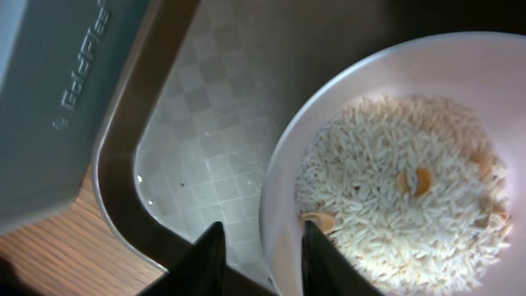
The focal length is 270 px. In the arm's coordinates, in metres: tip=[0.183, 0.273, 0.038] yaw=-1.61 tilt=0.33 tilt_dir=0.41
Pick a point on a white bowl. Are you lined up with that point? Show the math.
White bowl: at (283, 205)
Spot straight below the gripper: (263, 233)
Gap right in the image ≈ 0.007 m
Gap up in the image ≈ 0.007 m
Image right, in the arm's axes = (cos(yaw), sin(yaw)) = (cos(-1.61), sin(-1.61)) = (-0.039, -0.999)
Image up, in the arm's axes = (-sin(yaw), cos(yaw)) = (0.999, -0.039)
Move = gap right × image right + gap up × image up = 0.007 × (-0.039, -0.999) + 0.007 × (0.999, -0.039) = (0.007, -0.007) m
New position = tip + move = (0.183, 0.273) + (0.007, -0.007) = (0.190, 0.266) m
Distance to move = √(0.007² + (-0.007)²) = 0.010 m
Lined up (within 0.02 m)? 0.010 < 0.02, so yes
